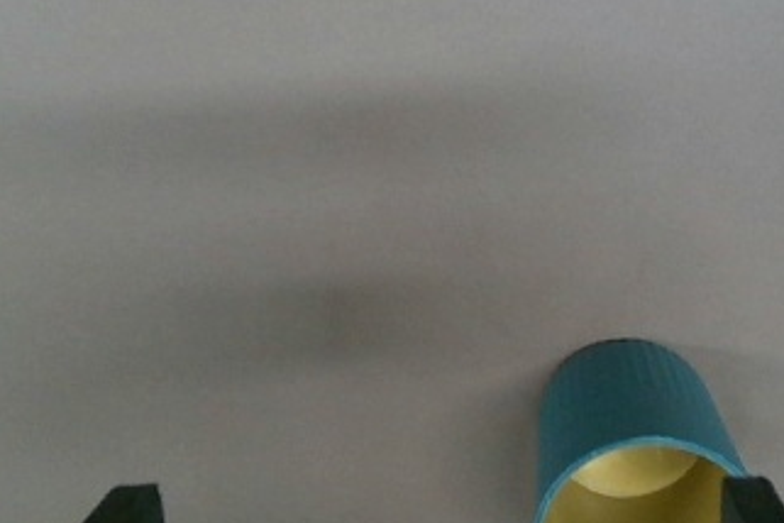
(1) remaining gripper advance to the cup (millimetres)?
Solution: 235 mm
(2) Check: the cup lies to the left of the end effector? Answer yes or no.
Solution: No
